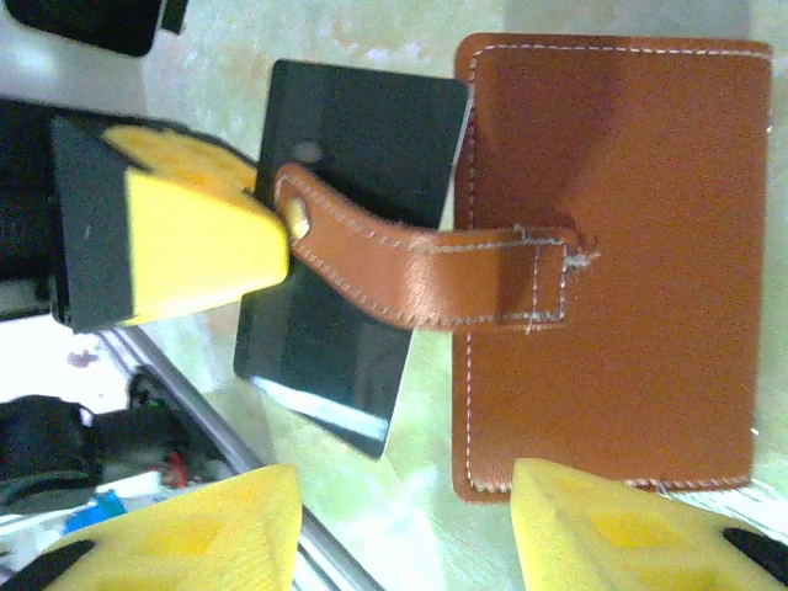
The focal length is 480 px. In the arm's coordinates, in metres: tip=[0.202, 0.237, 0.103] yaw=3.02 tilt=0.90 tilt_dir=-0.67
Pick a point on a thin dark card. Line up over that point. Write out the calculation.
Thin dark card: at (357, 148)
Spot straight below the gripper: (480, 454)
Offset right in the image ≈ -0.015 m
Offset up in the image ≈ 0.069 m
Image right, in the arm's axes = (cos(yaw), sin(yaw)) = (cos(3.02), sin(3.02)) = (-0.993, 0.121)
Image up, in the arm's axes = (-sin(yaw), cos(yaw)) = (-0.121, -0.993)
Move = offset right × image right + offset up × image up = -0.015 × (-0.993, 0.121) + 0.069 × (-0.121, -0.993) = (0.007, -0.070) m
Goal = tip + move = (0.202, 0.237) + (0.007, -0.070) = (0.209, 0.167) m
Length of the move = √(0.007² + (-0.070)²) = 0.070 m
Lined up before the move (within 0.02 m)? 0.070 ≥ 0.02, so no
